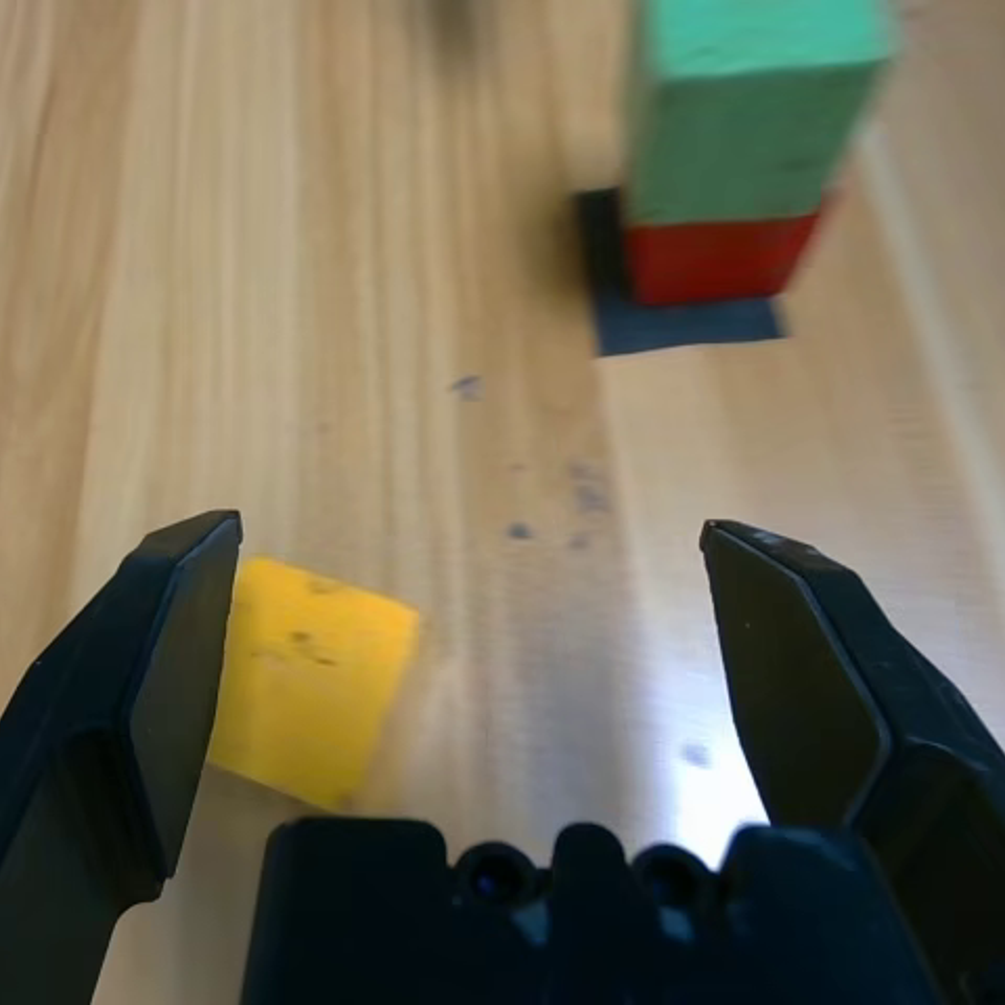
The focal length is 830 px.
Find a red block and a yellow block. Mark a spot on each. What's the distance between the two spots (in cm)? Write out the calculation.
Red block: at (681, 262), depth ≈ 20.1 cm
Yellow block: at (319, 648), depth ≈ 15.4 cm
Offset across the image ≈ 12.0 cm
Depth offset = 20.1 − 15.4 = 4.7 cm
Total distance = √(offset across the image² + depth offset²) = √(12.0² + 4.7²) = 12.9 cm
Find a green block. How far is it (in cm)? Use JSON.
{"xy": [746, 88], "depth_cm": 14.9}
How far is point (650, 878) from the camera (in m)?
0.062
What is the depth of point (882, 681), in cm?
8.1
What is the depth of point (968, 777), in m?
0.072
